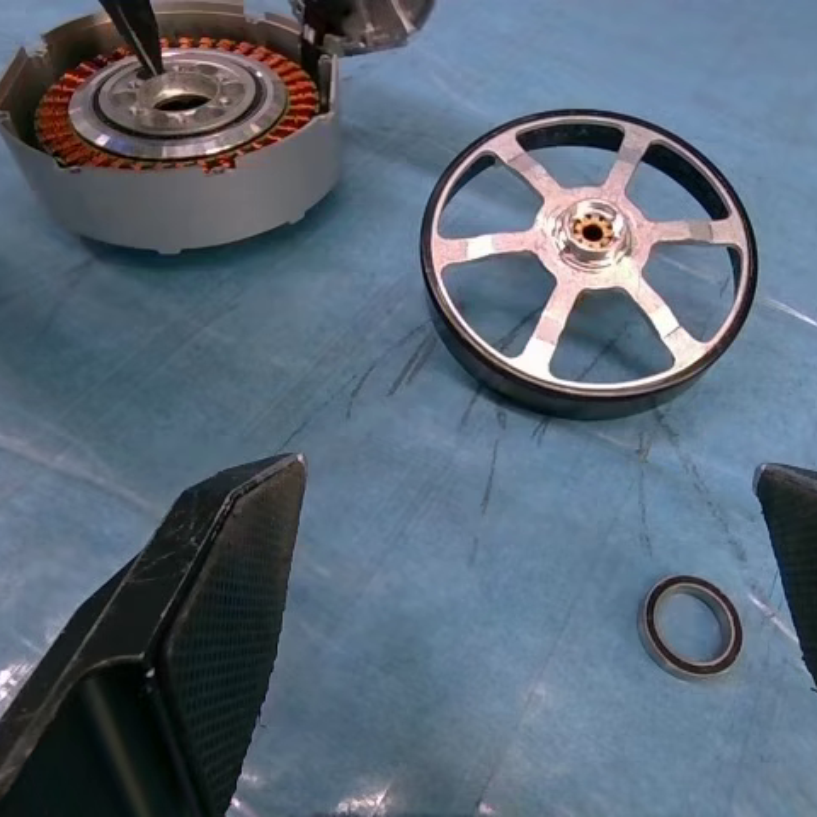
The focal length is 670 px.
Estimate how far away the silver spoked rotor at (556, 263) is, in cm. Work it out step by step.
Actual size: about 8.4 cm
Opposite edges: (422, 263), (756, 263)
Size in the image = 756 - 422 = 334 px
Depth = focal length * actual size / size in the image = 670 * 8.4 / 334 = 16.9 cm
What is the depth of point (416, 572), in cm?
14.4
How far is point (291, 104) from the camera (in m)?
0.197
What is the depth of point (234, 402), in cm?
16.6
